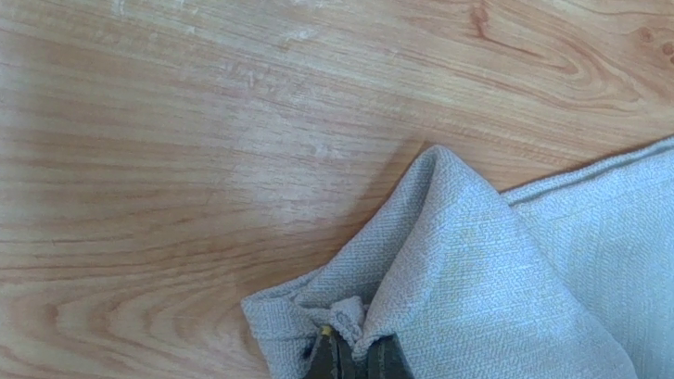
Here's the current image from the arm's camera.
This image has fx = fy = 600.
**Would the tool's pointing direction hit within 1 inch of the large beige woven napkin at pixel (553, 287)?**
no

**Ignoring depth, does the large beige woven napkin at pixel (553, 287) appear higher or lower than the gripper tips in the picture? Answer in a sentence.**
The large beige woven napkin at pixel (553, 287) is higher in the picture.

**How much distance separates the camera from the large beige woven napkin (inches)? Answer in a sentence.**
The camera's distance to the large beige woven napkin comes out to 7.2 inches.

